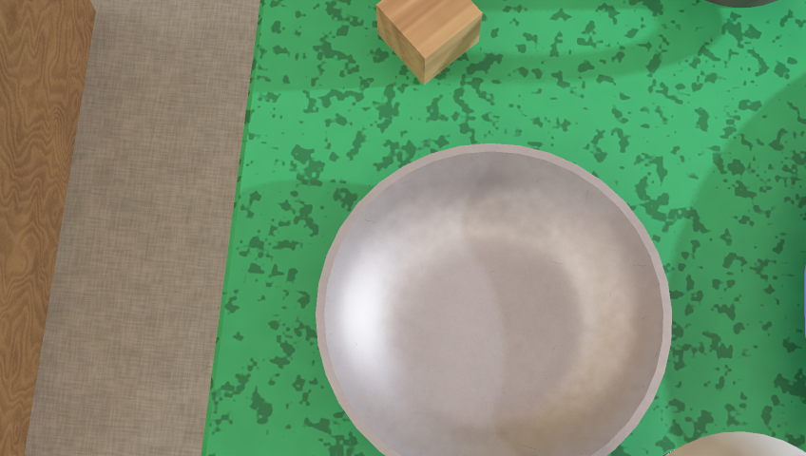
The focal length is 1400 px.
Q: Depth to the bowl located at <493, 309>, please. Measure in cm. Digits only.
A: 50.4
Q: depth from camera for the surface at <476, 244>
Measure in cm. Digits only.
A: 51.0
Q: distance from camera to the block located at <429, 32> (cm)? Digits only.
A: 50.6
